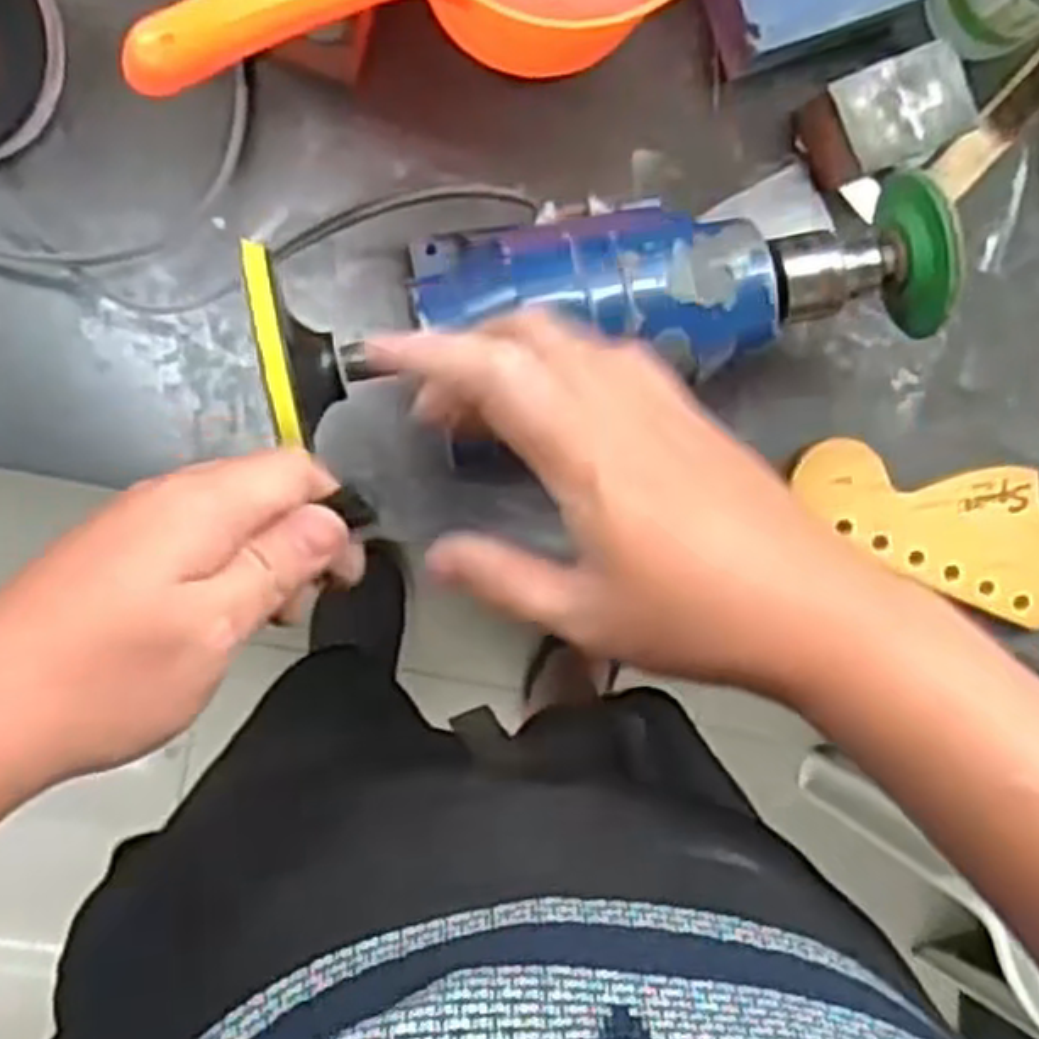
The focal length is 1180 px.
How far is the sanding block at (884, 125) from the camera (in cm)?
64.2
